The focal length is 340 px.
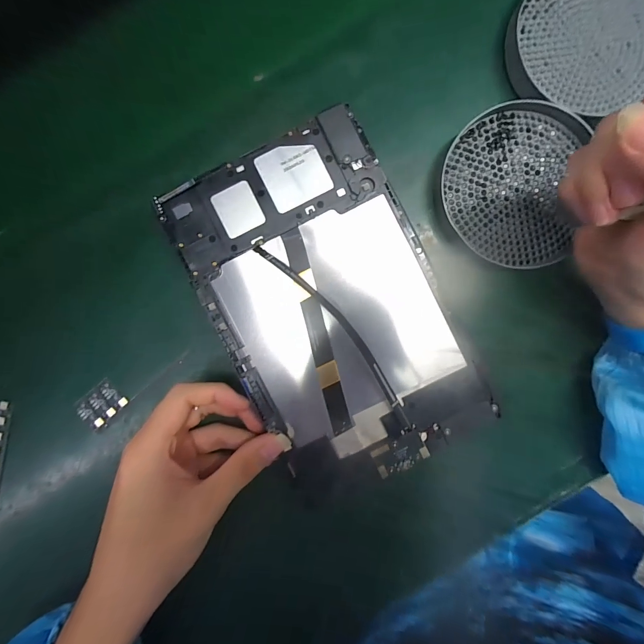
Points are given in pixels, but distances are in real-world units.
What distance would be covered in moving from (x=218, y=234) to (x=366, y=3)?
21.4 cm

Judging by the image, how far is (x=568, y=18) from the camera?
9.03 inches

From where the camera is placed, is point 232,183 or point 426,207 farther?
point 426,207

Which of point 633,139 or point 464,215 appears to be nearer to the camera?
point 633,139

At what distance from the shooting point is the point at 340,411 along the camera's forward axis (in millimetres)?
240

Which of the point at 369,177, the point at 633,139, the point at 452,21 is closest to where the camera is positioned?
the point at 633,139

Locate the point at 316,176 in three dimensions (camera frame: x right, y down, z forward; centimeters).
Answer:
(-0.4, -10.1, 22.7)

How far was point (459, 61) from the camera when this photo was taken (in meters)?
0.24

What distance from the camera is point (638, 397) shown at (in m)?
0.21

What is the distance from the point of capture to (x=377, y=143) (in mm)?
247

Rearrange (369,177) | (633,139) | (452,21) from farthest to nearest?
1. (452,21)
2. (369,177)
3. (633,139)

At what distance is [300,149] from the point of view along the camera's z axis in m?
0.23

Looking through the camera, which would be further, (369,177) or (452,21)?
(452,21)

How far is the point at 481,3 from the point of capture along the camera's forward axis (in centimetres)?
24.3

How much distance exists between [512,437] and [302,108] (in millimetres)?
303

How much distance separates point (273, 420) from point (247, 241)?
12.6 cm

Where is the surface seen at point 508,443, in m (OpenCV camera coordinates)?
(0.149, 0.096, 0.272)

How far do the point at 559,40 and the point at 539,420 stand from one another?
0.28m

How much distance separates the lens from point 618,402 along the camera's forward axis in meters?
0.22

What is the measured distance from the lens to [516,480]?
27.1 centimetres

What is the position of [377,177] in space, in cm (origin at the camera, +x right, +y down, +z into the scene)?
(3.7, -9.9, 22.3)

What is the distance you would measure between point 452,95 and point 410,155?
0.06 meters
